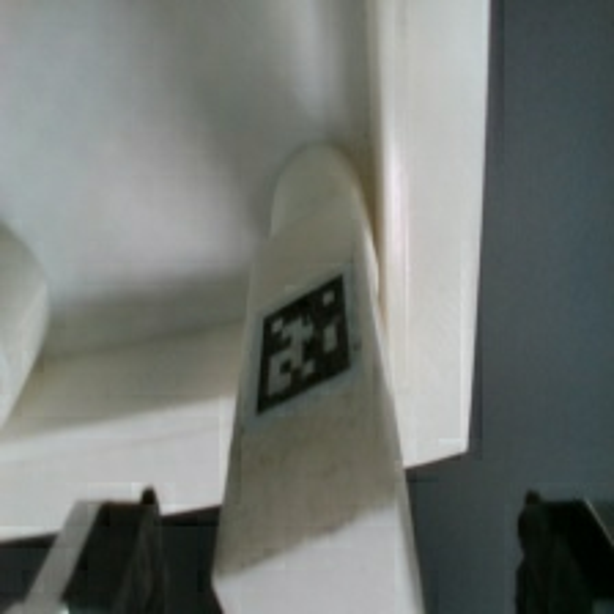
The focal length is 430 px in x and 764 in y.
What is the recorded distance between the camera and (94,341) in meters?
0.166

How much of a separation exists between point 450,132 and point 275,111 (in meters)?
0.056

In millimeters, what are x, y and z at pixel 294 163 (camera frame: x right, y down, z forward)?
(-6, -26, 145)

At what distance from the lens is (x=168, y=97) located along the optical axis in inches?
5.54

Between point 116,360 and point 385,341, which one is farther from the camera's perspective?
point 116,360

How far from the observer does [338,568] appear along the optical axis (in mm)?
71

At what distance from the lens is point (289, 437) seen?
0.272 feet

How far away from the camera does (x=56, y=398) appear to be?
156mm

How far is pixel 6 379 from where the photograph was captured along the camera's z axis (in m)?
0.143

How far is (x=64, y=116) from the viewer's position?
0.465 ft

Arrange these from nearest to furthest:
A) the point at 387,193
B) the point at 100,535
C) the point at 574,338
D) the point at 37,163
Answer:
1. the point at 100,535
2. the point at 387,193
3. the point at 37,163
4. the point at 574,338

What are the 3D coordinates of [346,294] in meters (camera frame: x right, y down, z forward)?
(0.008, -0.001, 0.100)

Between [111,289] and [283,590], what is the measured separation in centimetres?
11.6

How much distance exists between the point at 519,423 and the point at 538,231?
52 mm

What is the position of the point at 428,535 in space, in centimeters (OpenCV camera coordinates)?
(5.6, 6.3, 20.6)

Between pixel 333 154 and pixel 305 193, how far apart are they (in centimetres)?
1.5

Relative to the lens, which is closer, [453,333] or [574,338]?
[453,333]

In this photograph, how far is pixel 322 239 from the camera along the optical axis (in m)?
0.115

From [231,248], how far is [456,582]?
0.148 meters

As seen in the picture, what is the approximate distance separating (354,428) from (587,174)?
4.83 inches

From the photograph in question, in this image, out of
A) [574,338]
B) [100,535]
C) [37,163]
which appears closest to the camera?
[100,535]

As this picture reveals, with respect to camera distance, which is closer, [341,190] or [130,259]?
[341,190]

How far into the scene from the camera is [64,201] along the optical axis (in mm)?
150
